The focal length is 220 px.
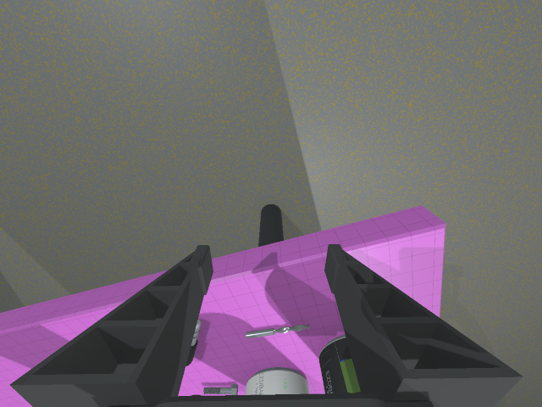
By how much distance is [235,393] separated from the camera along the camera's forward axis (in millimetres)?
226

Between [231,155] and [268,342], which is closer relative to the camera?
[268,342]

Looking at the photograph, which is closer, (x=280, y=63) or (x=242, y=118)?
(x=280, y=63)

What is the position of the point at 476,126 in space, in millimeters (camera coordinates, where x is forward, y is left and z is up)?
(784, -749, 279)

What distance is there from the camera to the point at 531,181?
882mm

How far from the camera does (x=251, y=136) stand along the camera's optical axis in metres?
0.796

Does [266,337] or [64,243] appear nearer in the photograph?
[266,337]

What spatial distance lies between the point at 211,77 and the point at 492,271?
1588mm

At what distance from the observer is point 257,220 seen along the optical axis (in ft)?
3.156

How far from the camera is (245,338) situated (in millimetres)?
197

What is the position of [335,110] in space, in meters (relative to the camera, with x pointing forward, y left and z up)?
(0.758, -0.228, 0.327)

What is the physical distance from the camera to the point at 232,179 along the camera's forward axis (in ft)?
2.863

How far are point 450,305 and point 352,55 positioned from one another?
140.2cm

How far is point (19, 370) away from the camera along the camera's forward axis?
0.721 ft

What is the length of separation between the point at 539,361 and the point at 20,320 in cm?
262.8

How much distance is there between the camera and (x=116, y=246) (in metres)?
1.023

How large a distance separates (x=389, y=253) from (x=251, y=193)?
2.529ft
